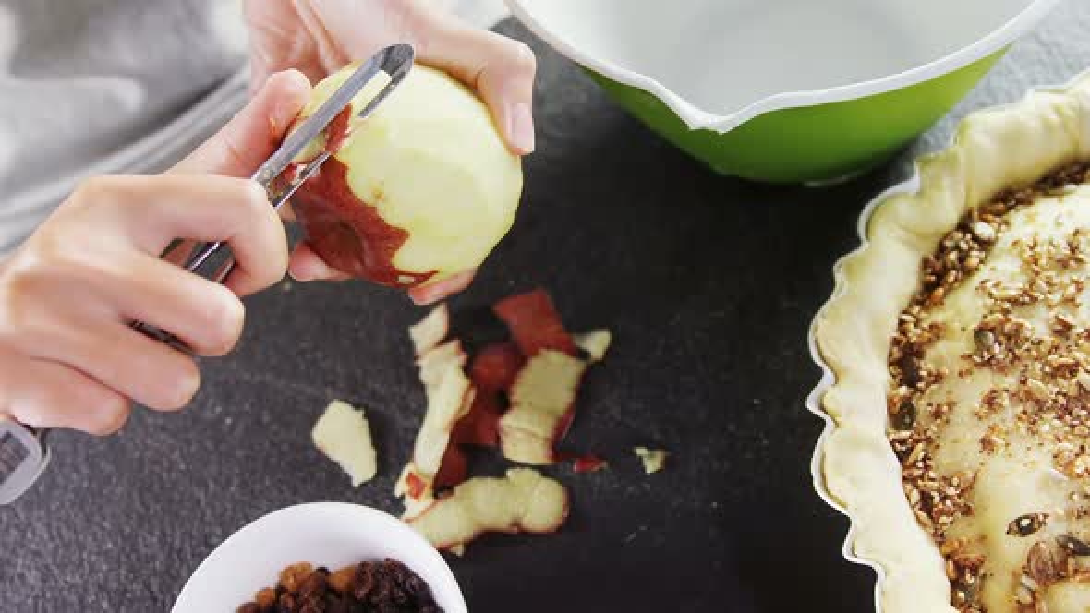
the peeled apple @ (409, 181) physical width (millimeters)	73
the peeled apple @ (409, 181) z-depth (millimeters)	594
